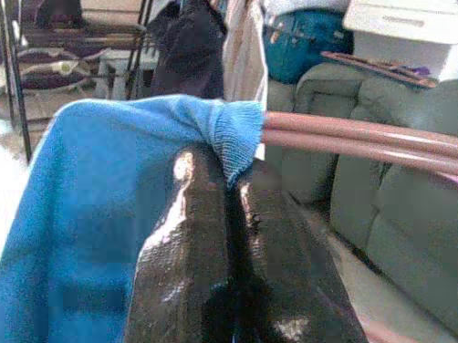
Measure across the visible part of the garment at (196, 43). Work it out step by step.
True span ≈ 13.8 cm
Edge pixels: (154, 41), (222, 45)
Apparent span = √((222 − 154)² + (45 − 41)²) = 68 px
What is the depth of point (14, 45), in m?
1.06
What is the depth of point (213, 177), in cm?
7.7
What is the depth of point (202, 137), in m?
0.10
